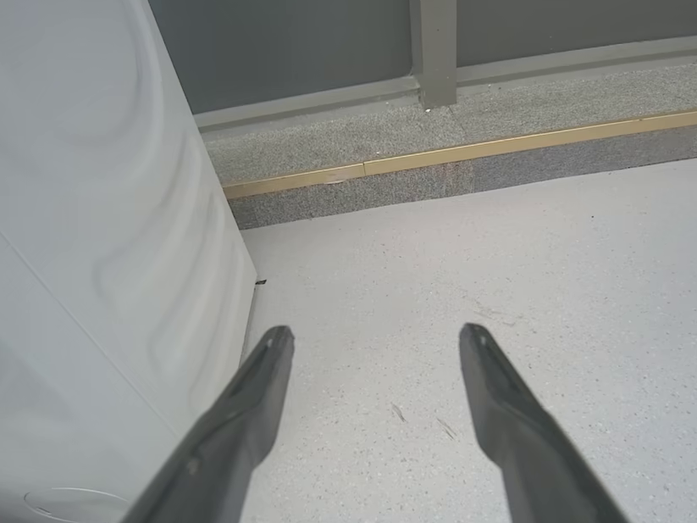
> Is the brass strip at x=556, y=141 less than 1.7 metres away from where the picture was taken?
yes
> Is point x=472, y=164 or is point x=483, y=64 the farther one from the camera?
The more distant is point x=483, y=64.
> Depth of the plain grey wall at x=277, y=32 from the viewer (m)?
0.974 metres from the camera.
